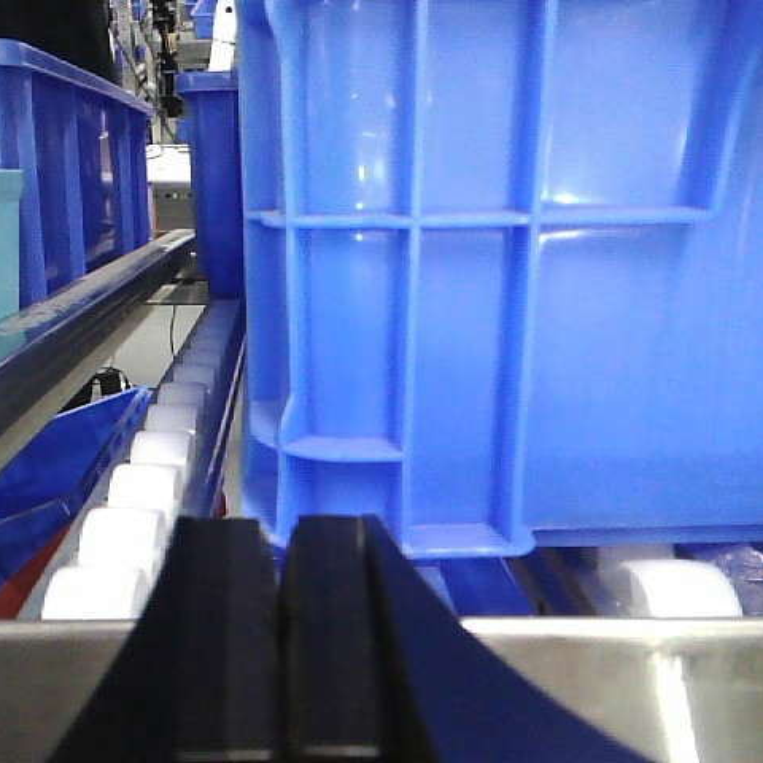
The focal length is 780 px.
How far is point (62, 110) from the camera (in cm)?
56.4
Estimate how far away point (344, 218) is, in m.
0.207
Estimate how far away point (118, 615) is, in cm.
22.1
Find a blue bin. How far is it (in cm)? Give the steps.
Pixel: (207, 91)
Edge pixels: (206, 71), (215, 295)
Size in pixels = √((215 - 206)² + (295 - 71)²) = 224 px
True size ≈ 18.5 cm
Depth = focal length × true size / size in pixels = 780 × 18.5 / 224 = 64.4 cm
